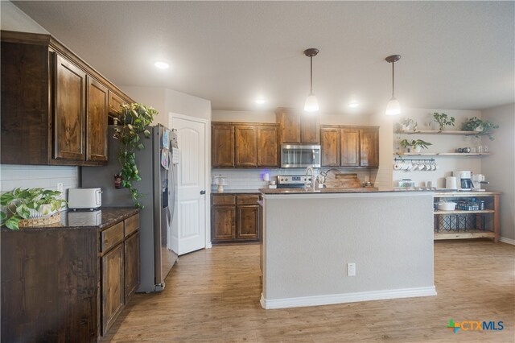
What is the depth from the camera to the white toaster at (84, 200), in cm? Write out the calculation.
Opposite edges: (67, 198), (101, 198)
Physical span across the view ≈ 32.0 cm
Apparent span = 101 - 67 = 34 px
Focal length ≈ 240 px
Depth = focal length · physical span / apparent span = 240 · 32.0 / 34 = 225.9 cm
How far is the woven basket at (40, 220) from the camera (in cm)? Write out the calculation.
Opposite edges: (19, 227), (61, 218)
Physical span across the view ≈ 29.4 cm
Apparent span = √((61 - 19)² + (227 - 218)²) = 43 px
Depth = focal length · physical span / apparent span = 240 · 29.4 / 43 = 164.1 cm
